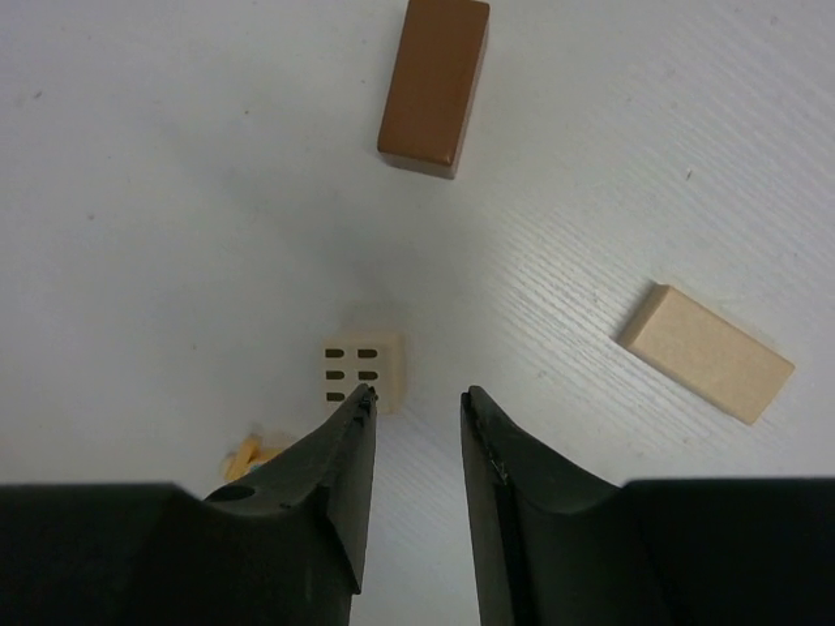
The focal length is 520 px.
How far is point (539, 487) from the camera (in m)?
0.08
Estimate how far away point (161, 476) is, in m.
0.24
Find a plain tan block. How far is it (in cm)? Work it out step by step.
Position in the image: (705, 354)
Edges: (635, 309), (774, 397)
Size in pixels = √((774 - 635)² + (397 - 309)²) = 165 px
Physical size ≈ 6.1 cm
Depth = focal length · physical size / size in pixels = 520 · 6.1 / 165 = 19.2 cm
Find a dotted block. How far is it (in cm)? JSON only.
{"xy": [363, 369], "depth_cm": 19.6}
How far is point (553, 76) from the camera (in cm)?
20.9
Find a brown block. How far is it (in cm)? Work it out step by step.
Position in the image: (433, 85)
Edges: (393, 74), (474, 92)
Size in pixels = √((474 - 393)² + (92 - 74)²) = 83 px
Physical size ≈ 3.0 cm
Depth = focal length · physical size / size in pixels = 520 · 3.0 / 83 = 18.8 cm
